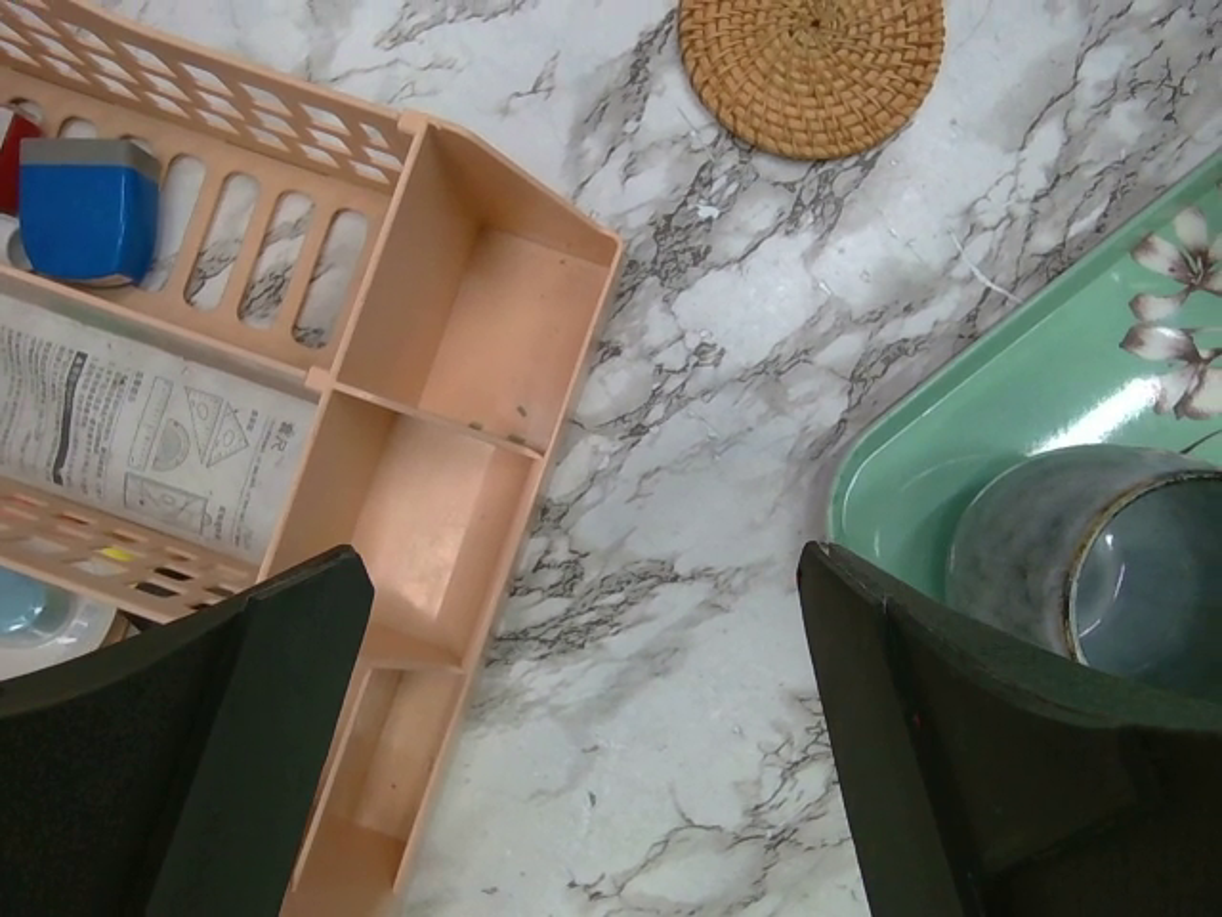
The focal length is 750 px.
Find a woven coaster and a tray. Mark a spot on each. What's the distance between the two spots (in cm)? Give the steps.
Woven coaster: at (804, 77), depth: about 30.1 cm
Tray: at (1104, 362), depth: about 29.8 cm
Offset across the image: about 16.6 cm
Depth offset = 30.1 - 29.8 = 0.3 cm
Straight-line distance = sqrt(offset across the image^2 + depth offset^2) = sqrt(16.6^2 + 0.3^2) = 16.6 cm
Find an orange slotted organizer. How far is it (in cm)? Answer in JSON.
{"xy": [443, 377], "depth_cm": 30.3}
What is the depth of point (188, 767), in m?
0.087
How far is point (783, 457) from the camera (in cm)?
30.2
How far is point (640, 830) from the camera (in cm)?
30.0
